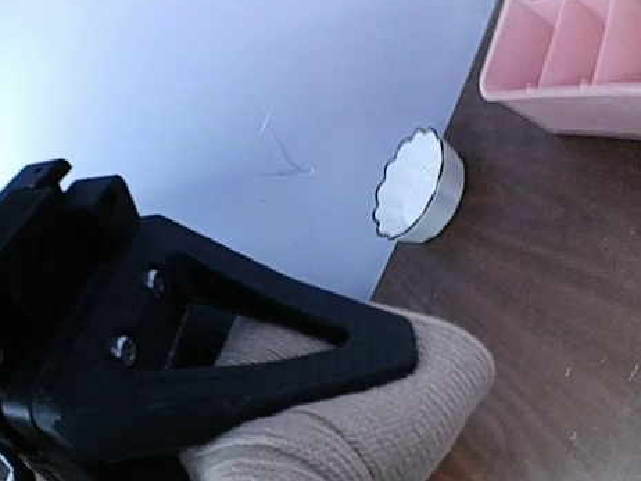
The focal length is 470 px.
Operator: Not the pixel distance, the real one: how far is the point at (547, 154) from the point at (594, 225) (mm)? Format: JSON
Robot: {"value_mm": 100}
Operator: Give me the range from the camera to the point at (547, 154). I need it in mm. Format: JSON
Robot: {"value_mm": 404}
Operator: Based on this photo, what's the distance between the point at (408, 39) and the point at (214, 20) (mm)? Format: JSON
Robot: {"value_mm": 264}
